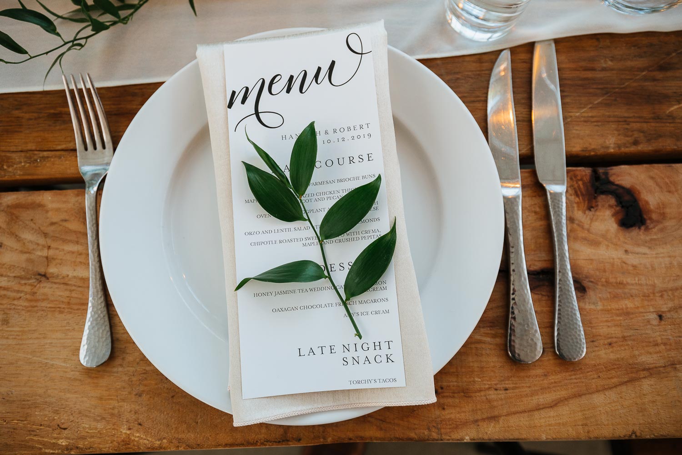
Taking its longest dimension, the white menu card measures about 230mm.
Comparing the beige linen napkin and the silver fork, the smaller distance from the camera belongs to the beige linen napkin.
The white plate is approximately 286mm in width.
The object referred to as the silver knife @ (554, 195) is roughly 242mm long.
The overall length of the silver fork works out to 221mm.
